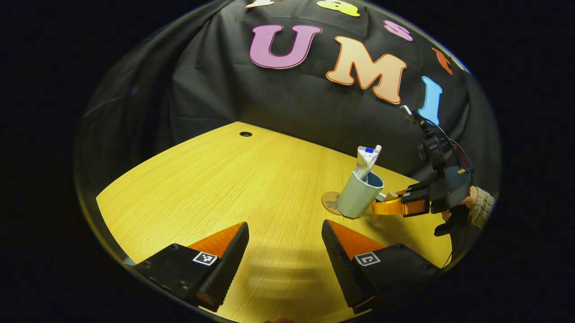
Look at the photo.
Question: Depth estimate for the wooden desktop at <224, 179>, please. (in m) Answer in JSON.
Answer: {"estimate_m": 0.313}

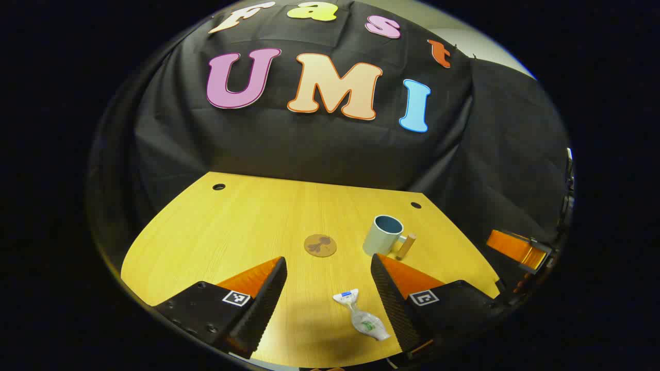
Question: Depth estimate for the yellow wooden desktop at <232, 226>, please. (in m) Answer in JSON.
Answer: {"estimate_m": 0.370}

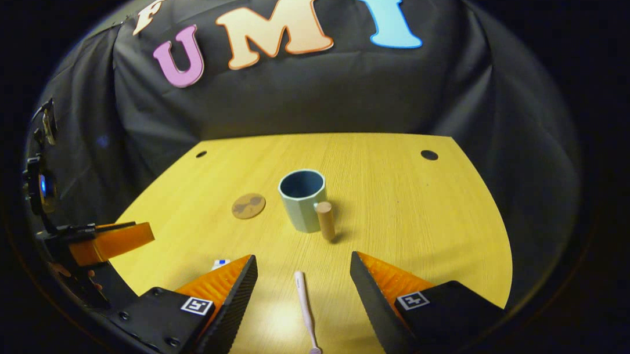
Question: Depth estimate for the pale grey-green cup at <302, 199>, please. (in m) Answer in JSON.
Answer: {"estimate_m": 0.255}

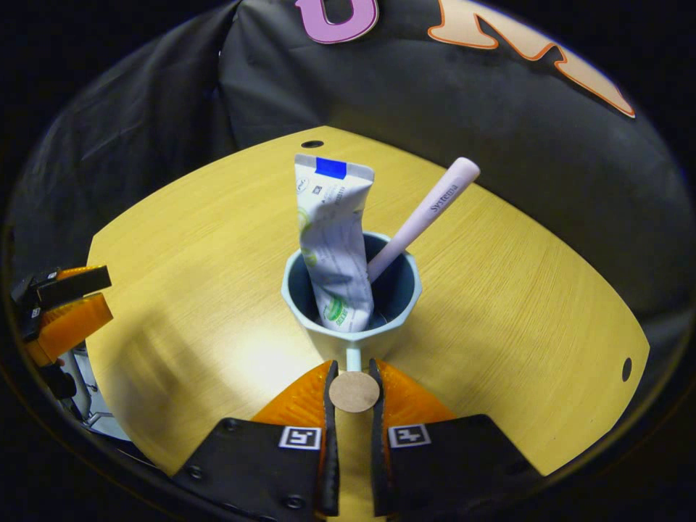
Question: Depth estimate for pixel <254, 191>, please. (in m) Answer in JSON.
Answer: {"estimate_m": 0.376}

